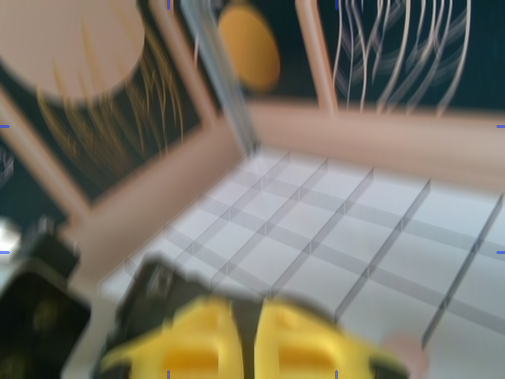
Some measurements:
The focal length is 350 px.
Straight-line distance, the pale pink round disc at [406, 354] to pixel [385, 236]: 19 centimetres.
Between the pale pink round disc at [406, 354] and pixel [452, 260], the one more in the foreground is the pale pink round disc at [406, 354].
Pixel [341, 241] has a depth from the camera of 55 centimetres.
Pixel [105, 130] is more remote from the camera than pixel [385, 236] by 14 centimetres.
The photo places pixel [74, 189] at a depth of 65 centimetres.
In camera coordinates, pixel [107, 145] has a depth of 68 centimetres.
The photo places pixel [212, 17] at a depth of 74 centimetres.
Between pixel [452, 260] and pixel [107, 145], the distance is 61 centimetres.
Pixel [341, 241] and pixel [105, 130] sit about 48 centimetres from each other.
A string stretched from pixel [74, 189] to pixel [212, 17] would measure 45 centimetres.
